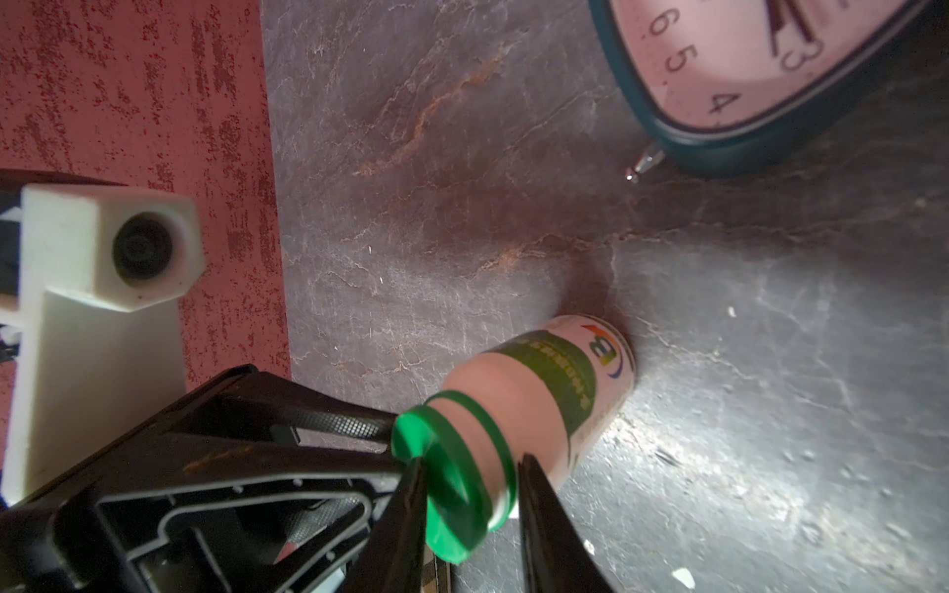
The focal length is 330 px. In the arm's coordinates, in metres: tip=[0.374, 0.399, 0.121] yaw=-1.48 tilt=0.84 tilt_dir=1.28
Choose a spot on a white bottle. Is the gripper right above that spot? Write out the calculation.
White bottle: at (535, 398)
Spot straight below the gripper: (465, 478)
Offset right in the picture: about 0.003 m
Offset up in the picture: about 0.014 m
Picture right, in the arm's axes = (cos(yaw), sin(yaw)) = (cos(-1.48), sin(-1.48)) = (0.091, -0.996)
Picture up, in the arm's axes = (-sin(yaw), cos(yaw)) = (0.996, 0.091)
Move = offset right * picture right + offset up * picture up = 0.003 * (0.091, -0.996) + 0.014 * (0.996, 0.091) = (0.014, -0.002) m
Target = tip + move = (0.374, 0.399) + (0.014, -0.002) = (0.388, 0.397) m
Length of the move = sqrt(0.014^2 + (-0.002)^2) = 0.014 m
Lined up (within 0.02 m)? 0.014 < 0.02, so yes
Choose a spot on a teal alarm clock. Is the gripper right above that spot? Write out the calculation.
Teal alarm clock: at (736, 75)
Spot straight below the gripper: (465, 478)
Offset right in the picture: about 0.041 m
Offset up in the picture: about 0.101 m
Picture right, in the arm's axes = (cos(yaw), sin(yaw)) = (cos(-1.48), sin(-1.48)) = (0.091, -0.996)
Picture up, in the arm's axes = (-sin(yaw), cos(yaw)) = (0.996, 0.091)
Move = offset right * picture right + offset up * picture up = 0.041 * (0.091, -0.996) + 0.101 * (0.996, 0.091) = (0.104, -0.032) m
Target = tip + move = (0.374, 0.399) + (0.104, -0.032) = (0.478, 0.367) m
Length of the move = sqrt(0.104^2 + (-0.032)^2) = 0.109 m
Lined up (within 0.02 m)? 0.109 >= 0.02, so no
